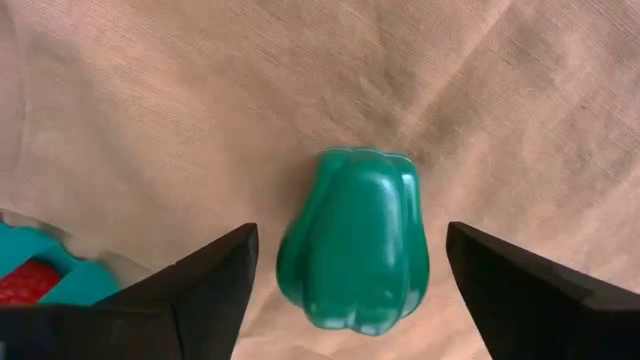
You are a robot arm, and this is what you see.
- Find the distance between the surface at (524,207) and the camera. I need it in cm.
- Approximately 12.0 cm.
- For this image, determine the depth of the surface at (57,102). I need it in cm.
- Approximately 10.8 cm.
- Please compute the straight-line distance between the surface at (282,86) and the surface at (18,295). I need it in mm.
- Approximately 146 mm.
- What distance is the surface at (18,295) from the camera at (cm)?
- Approximately 13.8 cm.
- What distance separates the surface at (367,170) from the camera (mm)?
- Approximately 87 mm.
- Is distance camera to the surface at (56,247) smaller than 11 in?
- Yes.
